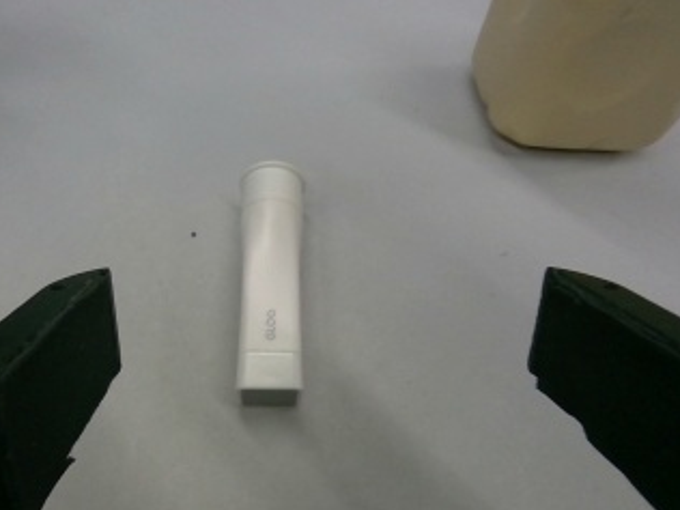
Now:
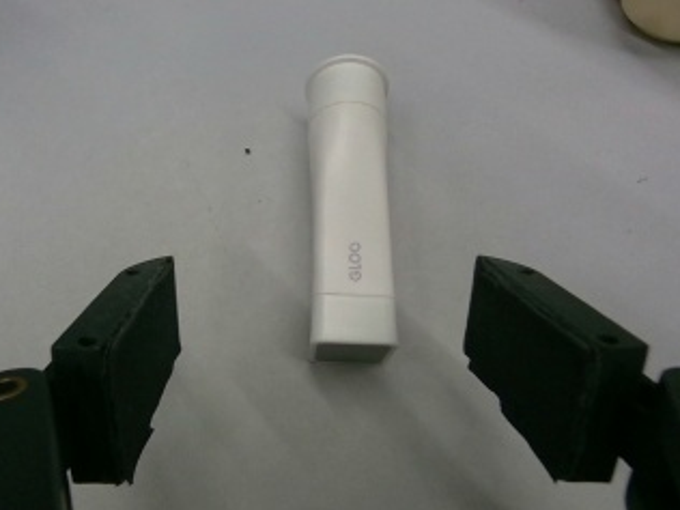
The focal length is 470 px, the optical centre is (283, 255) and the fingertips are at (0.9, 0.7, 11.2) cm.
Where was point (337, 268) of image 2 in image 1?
[257, 330]
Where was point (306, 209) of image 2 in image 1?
[240, 282]
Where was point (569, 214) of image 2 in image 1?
[447, 282]
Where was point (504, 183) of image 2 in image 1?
[399, 259]
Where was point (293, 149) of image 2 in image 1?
[231, 233]
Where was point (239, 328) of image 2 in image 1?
[183, 380]
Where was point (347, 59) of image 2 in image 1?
[270, 164]
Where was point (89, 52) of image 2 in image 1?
[60, 149]
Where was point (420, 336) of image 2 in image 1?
[329, 383]
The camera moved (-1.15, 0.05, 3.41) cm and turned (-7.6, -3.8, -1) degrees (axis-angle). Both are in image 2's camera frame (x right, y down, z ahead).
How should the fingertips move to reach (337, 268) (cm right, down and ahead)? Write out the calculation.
In image 1: (257, 330)
Lens distortion: small
With the camera's turn undone = (257, 330) rotated by (7.6, 3.8, 1) degrees = (288, 267)
Shift in x = 288 − 337 = -49 px
Pixels from centre = 288 − 283 = 5 px
Depth = (focal length × move right − pixels from centre × move ahead) ÷ shift = (470 × (-1.15) − 5 × 3.41) ÷ (-49) = (-540.5 − 17.05) ÷ (-49) = -557.55 ÷ (-49) = 11.4 cm
Right of the camera = (x − centre x) × depth ÷ focal length = (337 − 283) × 11.4 ÷ 470 = 1.3 cm
Down from the camera = (y − centre y) × depth ÷ focal length = (268 − 255) × 11.4 ÷ 470 = 0.3 cm
Offset = (right, down, depth) − fingertips = (1.3, 0.3, 11.4) − (0.9, 0.7, 11.2) = (0.4, -0.4, 0.2) cm
Is that point where the fingertips would close? yes
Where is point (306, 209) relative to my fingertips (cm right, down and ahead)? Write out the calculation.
In image 1: (240, 282)
Lens distortion: small
With the camera's turn undone = (240, 282) rotated by (7.6, 3.8, 1) degrees = (271, 219)
Shift in x = 271 − 306 = -35 px
Pixels from centre = 271 − 283 = -12 px
Depth = (focal length × move right − pixels from centre × move ahead) ÷ shift = (470 × (-1.15) − (-12) × 3.41) ÷ (-35) = (-540.5 − (-40.92)) ÷ (-35) = -499.58 ÷ (-35) = 14.3 cm
Right of the camera = (x − centre x) × depth ÷ focal length = (306 − 283) × 14.3 ÷ 470 = 0.7 cm
Down from the camera = (y − centre y) × depth ÷ focal length = (209 − 255) × 14.3 ÷ 470 = -1.4 cm
Offset = (right, down, depth) − fingertips = (0.7, -1.4, 14.3) − (0.9, 0.7, 11.2) = (-0.2, -2.1, 3.1) cm
Is that point where the fingertips would close? no
